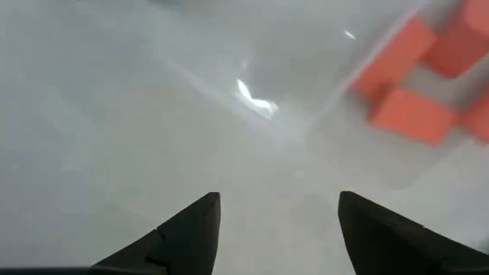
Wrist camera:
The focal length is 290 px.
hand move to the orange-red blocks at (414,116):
10.1 cm right, 1.3 cm up and 11.0 cm forward
